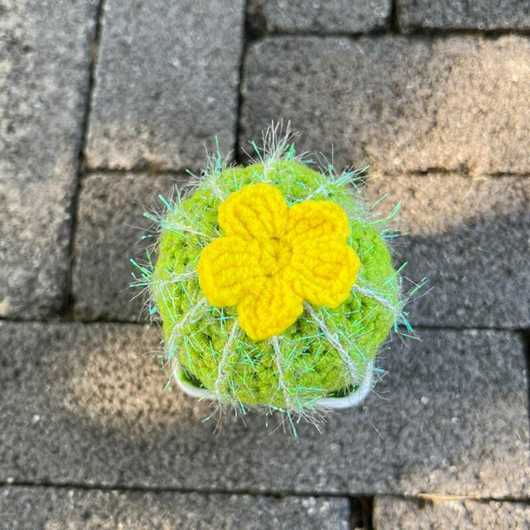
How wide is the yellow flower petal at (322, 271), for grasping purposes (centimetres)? Approximately 2.2 centimetres.
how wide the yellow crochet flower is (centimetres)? Approximately 5.2 centimetres.
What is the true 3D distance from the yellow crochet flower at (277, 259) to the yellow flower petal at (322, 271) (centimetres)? Approximately 1.6 centimetres.
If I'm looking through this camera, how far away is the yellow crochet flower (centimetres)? Approximately 29.7 centimetres.
